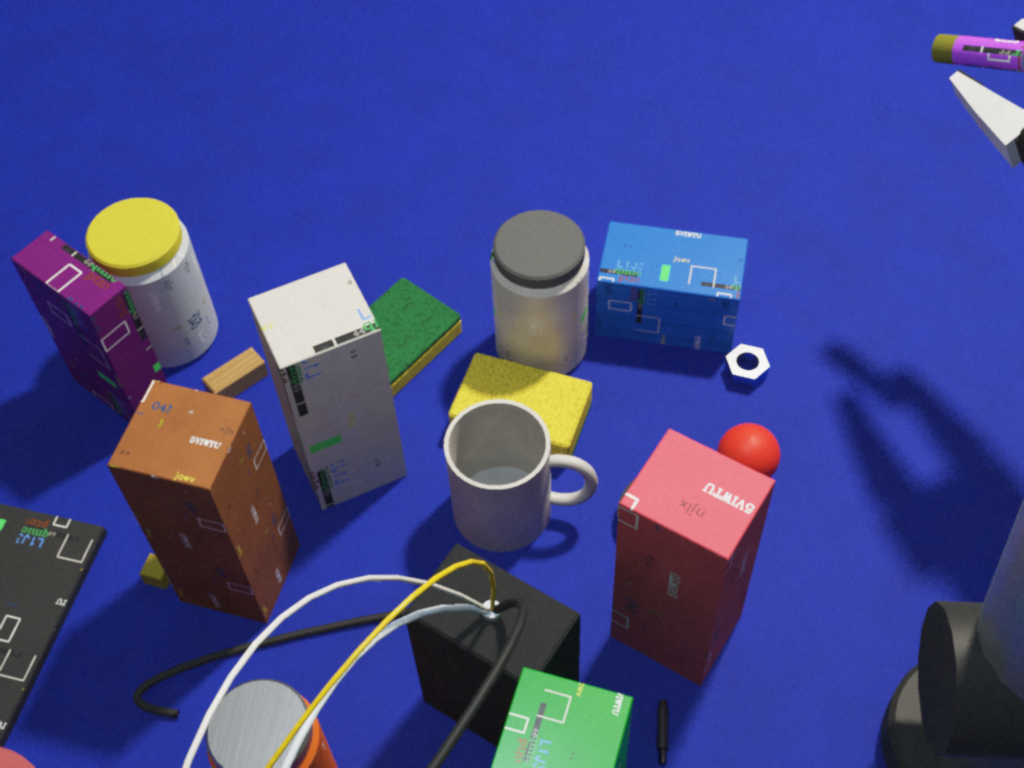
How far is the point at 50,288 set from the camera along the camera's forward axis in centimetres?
101.1

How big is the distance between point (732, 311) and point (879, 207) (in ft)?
0.78

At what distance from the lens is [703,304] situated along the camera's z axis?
1108 mm

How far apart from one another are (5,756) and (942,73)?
1.08m

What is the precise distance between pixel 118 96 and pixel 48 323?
0.38 m

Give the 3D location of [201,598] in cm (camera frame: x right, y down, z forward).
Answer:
(-23.8, 16.4, 101.9)

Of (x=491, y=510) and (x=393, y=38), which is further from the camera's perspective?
(x=393, y=38)

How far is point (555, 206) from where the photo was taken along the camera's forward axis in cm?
126.2

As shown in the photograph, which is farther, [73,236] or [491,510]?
[73,236]

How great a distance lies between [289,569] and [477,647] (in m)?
0.26

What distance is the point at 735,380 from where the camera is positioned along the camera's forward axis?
3.709 feet

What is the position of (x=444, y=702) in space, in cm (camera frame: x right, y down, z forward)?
(-4.8, 22.8, 95.3)

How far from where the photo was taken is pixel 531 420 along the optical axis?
1.02 meters

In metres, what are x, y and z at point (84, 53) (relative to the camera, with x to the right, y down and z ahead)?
(-0.453, -0.350, 1.408)

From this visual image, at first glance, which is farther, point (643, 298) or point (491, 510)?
point (643, 298)

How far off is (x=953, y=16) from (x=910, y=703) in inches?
31.04

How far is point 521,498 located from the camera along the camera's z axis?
3.256 feet

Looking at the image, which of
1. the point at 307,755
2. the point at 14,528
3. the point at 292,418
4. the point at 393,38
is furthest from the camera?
the point at 393,38

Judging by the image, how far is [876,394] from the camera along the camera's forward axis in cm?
112.8

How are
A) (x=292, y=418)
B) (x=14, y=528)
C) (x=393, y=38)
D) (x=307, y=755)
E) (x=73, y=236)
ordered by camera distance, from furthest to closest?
(x=393, y=38)
(x=73, y=236)
(x=14, y=528)
(x=292, y=418)
(x=307, y=755)

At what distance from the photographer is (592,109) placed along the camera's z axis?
4.381 ft

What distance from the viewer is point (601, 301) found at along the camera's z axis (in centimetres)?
113.3

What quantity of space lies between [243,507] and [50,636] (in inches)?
8.54
